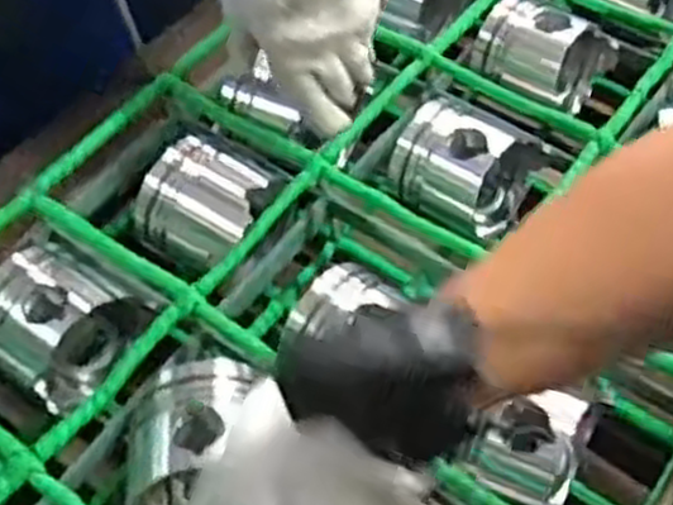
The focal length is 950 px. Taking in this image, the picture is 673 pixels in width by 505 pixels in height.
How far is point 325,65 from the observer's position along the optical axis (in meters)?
0.66

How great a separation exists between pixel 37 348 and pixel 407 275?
10.16 inches

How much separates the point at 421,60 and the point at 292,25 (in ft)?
0.43

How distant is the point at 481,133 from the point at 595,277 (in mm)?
354

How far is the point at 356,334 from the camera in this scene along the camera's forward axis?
33.0 cm

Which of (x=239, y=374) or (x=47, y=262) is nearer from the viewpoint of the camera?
(x=239, y=374)

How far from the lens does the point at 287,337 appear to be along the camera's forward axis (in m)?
0.33

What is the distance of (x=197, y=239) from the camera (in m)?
0.70

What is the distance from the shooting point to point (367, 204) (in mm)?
676

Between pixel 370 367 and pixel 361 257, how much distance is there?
1.339 ft

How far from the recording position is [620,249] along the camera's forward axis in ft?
1.12

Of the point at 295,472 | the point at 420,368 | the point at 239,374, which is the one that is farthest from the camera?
the point at 239,374

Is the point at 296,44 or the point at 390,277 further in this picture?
the point at 390,277

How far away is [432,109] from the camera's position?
2.346ft

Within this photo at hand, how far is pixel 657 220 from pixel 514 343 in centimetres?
6.9

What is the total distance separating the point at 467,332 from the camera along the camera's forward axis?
335 millimetres

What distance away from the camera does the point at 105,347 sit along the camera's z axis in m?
0.70

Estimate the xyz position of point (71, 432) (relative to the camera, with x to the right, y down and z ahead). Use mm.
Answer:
(-153, 104, 596)

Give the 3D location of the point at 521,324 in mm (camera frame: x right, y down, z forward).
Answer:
(66, 26, 338)

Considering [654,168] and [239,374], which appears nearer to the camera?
[654,168]

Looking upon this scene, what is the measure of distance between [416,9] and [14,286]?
38.8cm

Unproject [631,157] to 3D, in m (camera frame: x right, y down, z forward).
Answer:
(0.117, -0.037, 0.363)

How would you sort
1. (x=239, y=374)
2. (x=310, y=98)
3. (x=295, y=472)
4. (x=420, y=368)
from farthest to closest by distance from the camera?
(x=310, y=98) → (x=239, y=374) → (x=295, y=472) → (x=420, y=368)
